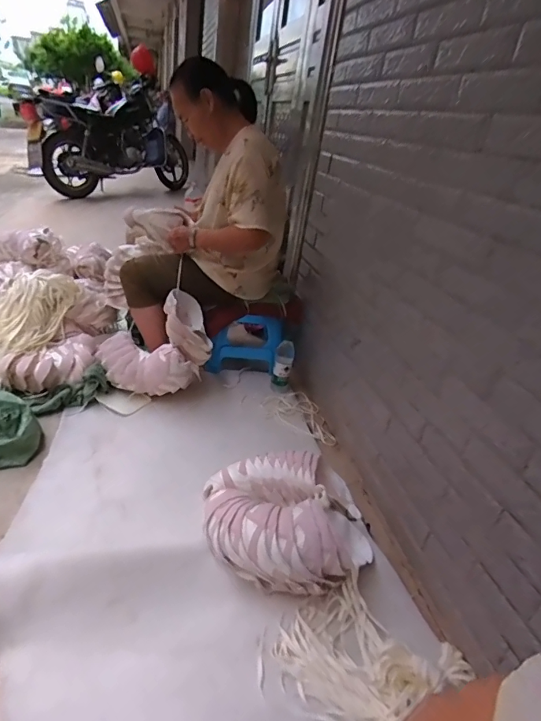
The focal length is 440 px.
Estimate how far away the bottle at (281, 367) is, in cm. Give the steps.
Endpoints: (288, 340), (277, 388)
Real size ≈ 17.3 cm
Size in pixels = √((288 − 277)² + (388 − 340)²) = 49 px
Distance from the camera = focal length × real size ÷ size in pixels = 440 × 17.3 ÷ 49 = 155.3 cm
